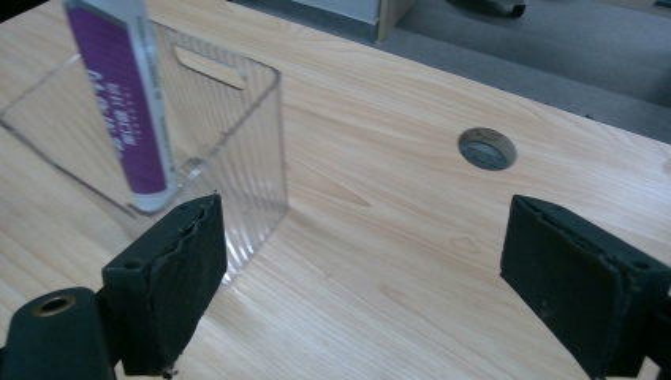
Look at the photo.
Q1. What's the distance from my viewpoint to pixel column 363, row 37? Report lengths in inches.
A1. 56.9 inches.

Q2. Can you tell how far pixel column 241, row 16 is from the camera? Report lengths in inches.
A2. 16.5 inches.

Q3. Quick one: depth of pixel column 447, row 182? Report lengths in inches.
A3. 10.9 inches.

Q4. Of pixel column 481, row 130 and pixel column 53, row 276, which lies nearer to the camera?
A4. Pixel column 53, row 276.

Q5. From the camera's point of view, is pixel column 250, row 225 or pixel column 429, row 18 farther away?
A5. Pixel column 429, row 18.

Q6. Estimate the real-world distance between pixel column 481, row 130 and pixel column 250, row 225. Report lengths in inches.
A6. 8.8 inches.

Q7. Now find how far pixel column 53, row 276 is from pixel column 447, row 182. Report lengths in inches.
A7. 11.3 inches.

